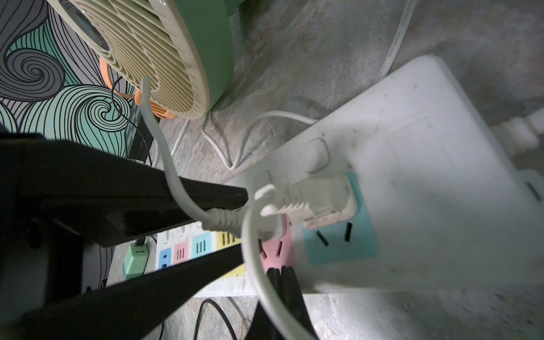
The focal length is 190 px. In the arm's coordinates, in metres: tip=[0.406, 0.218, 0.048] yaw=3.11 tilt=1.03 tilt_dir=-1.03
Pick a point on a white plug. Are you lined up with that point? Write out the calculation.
White plug: pixel (310, 208)
Spot straight below the gripper: (320, 268)
Gap right in the image ~ 0.024 m (as if seen from straight overhead; perspective puts the point's pixel left of the landing spot)
Gap up in the image ~ 0.029 m
Image right, in the arm's axes = (cos(yaw), sin(yaw)) = (cos(3.11), sin(3.11)) = (-1.000, 0.032)
Image up, in the arm's axes = (-sin(yaw), cos(yaw)) = (-0.032, -1.000)
Move = gap right * image right + gap up * image up = 0.024 * (-1.000, 0.032) + 0.029 * (-0.032, -1.000) = (-0.025, -0.028) m
Goal = tip + move = (0.406, 0.218) + (-0.025, -0.028) = (0.381, 0.190) m
Length of the move = sqrt((-0.025)**2 + (-0.028)**2) = 0.038 m
Lined up (within 0.02 m)? 0.038 >= 0.02, so no
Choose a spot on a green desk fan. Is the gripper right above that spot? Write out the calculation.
Green desk fan: pixel (167, 40)
Spot straight below the gripper: (320, 268)
Gap right in the image ~ -0.066 m
Gap up in the image ~ 0.151 m
Image right, in the arm's axes = (cos(yaw), sin(yaw)) = (cos(3.11), sin(3.11)) = (-1.000, 0.032)
Image up, in the arm's axes = (-sin(yaw), cos(yaw)) = (-0.032, -1.000)
Move = gap right * image right + gap up * image up = -0.066 * (-1.000, 0.032) + 0.151 * (-0.032, -1.000) = (0.061, -0.153) m
Goal = tip + move = (0.406, 0.218) + (0.061, -0.153) = (0.467, 0.065) m
Length of the move = sqrt(0.061**2 + (-0.153)**2) = 0.165 m
Lined up (within 0.02 m)? 0.165 >= 0.02, so no
